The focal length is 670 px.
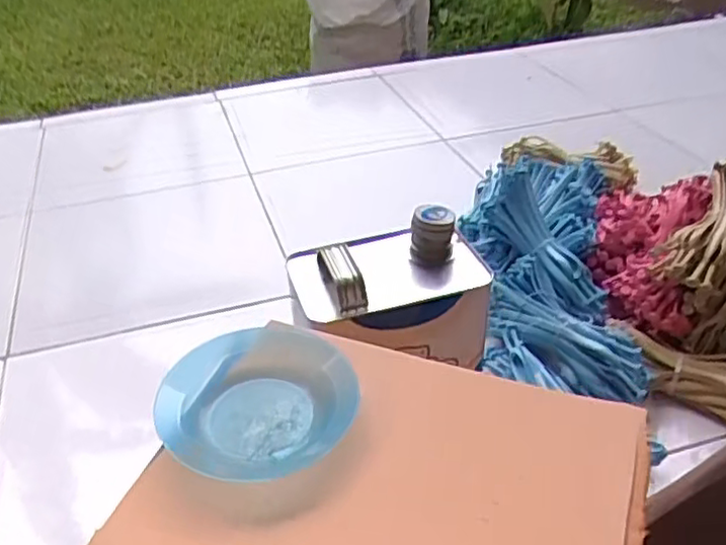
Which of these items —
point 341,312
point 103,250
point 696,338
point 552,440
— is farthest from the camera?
point 103,250

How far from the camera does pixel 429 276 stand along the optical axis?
60.7cm

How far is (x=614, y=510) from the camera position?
388mm

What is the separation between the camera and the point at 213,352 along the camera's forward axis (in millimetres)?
476

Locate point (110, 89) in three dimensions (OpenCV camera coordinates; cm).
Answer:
(-82.2, -59.5, 215.8)

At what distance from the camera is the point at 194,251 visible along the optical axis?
142.3 cm

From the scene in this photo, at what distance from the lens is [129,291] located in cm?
150.1

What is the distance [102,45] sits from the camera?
252.1 centimetres

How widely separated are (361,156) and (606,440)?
892mm

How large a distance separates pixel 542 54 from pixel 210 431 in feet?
5.03

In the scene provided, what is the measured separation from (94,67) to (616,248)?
207.5cm

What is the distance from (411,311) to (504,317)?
27.6 centimetres

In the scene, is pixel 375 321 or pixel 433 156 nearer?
pixel 375 321

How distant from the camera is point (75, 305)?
1491 millimetres

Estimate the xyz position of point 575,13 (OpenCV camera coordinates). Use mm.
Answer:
(728, -888, 2346)

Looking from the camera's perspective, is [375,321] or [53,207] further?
[53,207]

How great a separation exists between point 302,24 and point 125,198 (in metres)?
1.76

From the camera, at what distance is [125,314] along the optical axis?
1.54 m

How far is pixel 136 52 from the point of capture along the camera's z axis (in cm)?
238.6

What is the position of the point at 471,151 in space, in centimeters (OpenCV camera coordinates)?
(20.1, -22.5, 126.5)

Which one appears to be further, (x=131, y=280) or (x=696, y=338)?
(x=131, y=280)

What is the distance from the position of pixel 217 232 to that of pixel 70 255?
310 mm

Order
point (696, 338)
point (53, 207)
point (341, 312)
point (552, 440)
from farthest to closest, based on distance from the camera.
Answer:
1. point (53, 207)
2. point (696, 338)
3. point (341, 312)
4. point (552, 440)
